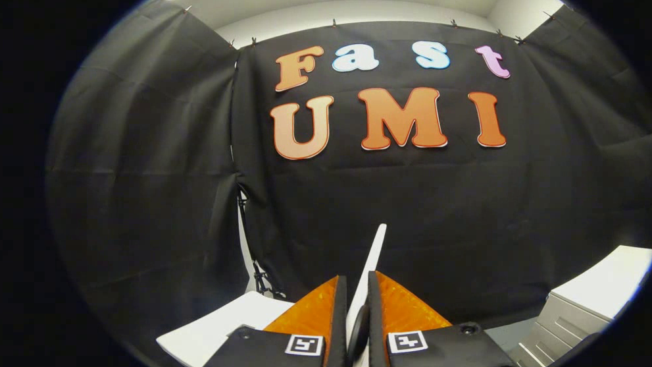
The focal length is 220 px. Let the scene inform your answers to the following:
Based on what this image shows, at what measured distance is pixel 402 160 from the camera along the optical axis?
0.841 m

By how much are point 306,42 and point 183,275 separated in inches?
58.26

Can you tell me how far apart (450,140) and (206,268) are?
1.215 meters

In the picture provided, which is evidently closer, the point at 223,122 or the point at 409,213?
the point at 409,213

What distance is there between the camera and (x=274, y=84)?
1.057 meters

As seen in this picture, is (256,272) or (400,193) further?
(256,272)

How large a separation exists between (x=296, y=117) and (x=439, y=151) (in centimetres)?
68.2

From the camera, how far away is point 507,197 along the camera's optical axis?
2.304 ft

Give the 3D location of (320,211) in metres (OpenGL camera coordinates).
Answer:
(-0.025, -0.140, -0.950)

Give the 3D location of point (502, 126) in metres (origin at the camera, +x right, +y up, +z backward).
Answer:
(0.797, 0.317, -0.717)

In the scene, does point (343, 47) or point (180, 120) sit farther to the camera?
point (343, 47)

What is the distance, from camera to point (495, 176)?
0.725m

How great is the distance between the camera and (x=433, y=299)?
778 mm

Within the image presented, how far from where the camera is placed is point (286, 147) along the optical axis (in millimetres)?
1009

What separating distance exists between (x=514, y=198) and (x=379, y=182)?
645mm

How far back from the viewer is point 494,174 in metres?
0.726

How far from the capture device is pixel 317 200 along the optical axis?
0.954 m

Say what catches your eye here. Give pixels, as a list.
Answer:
- white drawer cabinet (580, 319)
- dark chain-like fitting (265, 284)
- flat white slab (211, 334)
- small dark rounded bumper (359, 334)
- thin white plastic toilet lid (374, 261)
- black cloth booth wall (147, 163)
